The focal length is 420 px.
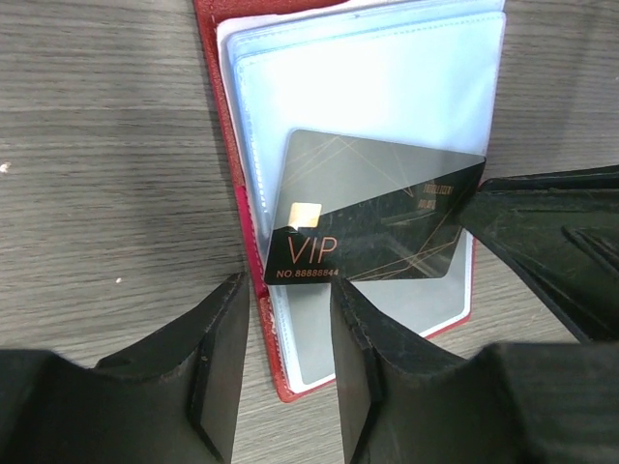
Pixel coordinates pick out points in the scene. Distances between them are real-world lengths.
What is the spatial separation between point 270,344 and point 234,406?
54 millimetres

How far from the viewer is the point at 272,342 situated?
0.541 feet

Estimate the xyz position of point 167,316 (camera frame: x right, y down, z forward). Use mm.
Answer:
(-50, 30, 145)

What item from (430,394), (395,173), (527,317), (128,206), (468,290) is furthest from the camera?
(527,317)

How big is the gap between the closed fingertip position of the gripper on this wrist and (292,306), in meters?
0.010

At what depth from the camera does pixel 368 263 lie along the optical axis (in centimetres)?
15.9

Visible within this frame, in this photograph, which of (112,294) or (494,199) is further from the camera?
(494,199)

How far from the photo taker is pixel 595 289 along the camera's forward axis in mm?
140

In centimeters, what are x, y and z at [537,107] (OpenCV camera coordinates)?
(9.6, -5.2, 17.8)

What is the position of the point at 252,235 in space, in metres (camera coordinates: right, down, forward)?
(-0.019, 0.001, 0.142)

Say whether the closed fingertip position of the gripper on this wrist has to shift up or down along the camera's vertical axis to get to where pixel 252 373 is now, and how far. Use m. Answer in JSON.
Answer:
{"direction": "down", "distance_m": 0.040}

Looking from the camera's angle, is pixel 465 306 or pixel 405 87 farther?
pixel 465 306

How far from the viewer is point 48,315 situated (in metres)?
0.127

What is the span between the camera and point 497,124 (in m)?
0.172

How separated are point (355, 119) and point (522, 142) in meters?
0.093

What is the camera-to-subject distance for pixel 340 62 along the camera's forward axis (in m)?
0.124

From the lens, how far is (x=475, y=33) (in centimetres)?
13.9

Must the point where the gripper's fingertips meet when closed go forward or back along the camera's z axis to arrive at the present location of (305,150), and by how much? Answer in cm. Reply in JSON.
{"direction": "back", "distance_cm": 1.9}

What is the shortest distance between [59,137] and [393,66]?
99 mm

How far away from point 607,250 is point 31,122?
0.568ft

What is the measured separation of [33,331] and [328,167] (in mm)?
106

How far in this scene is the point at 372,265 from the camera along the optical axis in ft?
0.524

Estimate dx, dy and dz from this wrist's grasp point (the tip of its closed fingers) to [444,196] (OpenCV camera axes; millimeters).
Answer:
(60, -32, 13)

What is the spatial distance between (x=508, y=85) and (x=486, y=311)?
4.63 inches

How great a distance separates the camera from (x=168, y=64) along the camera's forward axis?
0.113 meters

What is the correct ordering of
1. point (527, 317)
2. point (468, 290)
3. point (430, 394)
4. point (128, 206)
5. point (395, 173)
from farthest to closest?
1. point (527, 317)
2. point (468, 290)
3. point (395, 173)
4. point (128, 206)
5. point (430, 394)
